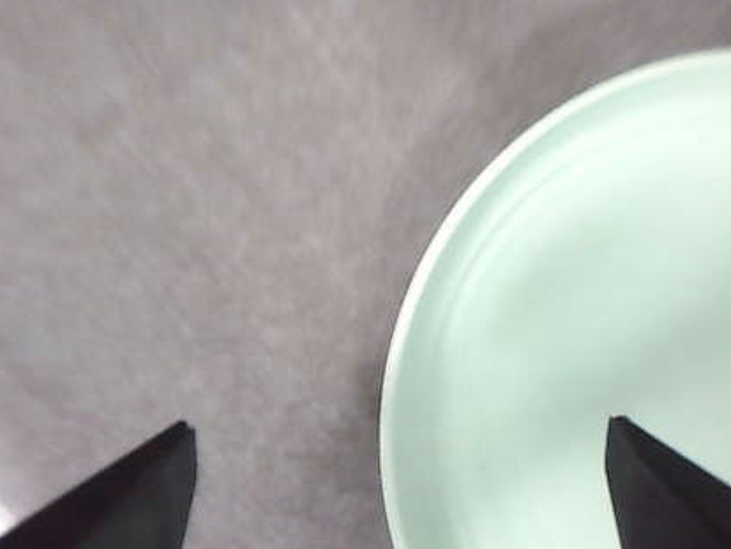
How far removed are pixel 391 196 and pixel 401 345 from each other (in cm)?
4.8

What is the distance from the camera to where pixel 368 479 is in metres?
0.229

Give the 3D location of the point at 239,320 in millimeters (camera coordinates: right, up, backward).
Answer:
(-35, -13, -226)

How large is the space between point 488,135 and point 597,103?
0.035m

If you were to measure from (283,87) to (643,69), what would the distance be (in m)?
0.097

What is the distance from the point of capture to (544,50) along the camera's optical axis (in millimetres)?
229

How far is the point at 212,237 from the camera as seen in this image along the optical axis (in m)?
0.225

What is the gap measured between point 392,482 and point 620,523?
9.1cm

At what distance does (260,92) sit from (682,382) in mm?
148

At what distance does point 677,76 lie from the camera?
0.676 feet

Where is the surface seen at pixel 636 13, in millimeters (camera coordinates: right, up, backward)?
(80, 77, -230)

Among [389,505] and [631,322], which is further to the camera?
[631,322]

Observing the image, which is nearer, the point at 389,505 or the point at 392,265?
the point at 389,505

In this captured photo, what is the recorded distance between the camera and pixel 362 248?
0.227 m

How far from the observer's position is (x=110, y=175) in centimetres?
22.3

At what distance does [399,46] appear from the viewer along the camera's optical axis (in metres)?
0.226

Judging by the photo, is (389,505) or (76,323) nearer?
(389,505)

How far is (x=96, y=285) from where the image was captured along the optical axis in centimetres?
22.3

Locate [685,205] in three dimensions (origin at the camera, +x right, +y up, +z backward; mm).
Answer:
(93, 20, -227)

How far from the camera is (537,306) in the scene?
22.6 centimetres

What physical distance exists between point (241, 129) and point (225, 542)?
0.115 meters
